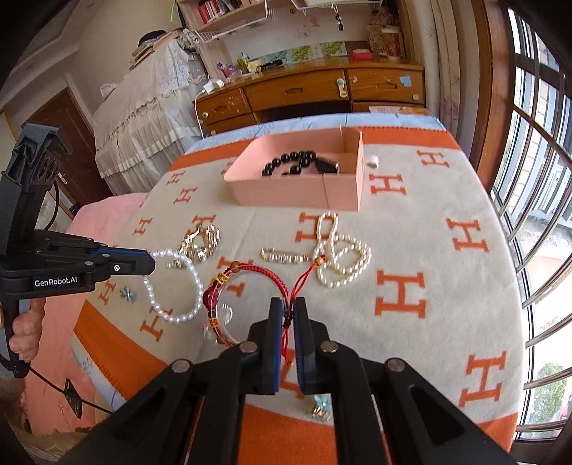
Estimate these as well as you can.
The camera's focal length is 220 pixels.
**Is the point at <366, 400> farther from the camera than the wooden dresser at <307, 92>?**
No

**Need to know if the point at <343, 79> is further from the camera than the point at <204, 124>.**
No

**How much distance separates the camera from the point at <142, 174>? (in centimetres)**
About 138.8cm

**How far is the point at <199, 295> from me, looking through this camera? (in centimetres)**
About 22.8cm

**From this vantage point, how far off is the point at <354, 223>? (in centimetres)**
About 23.1cm

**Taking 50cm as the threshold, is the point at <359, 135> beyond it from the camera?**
No

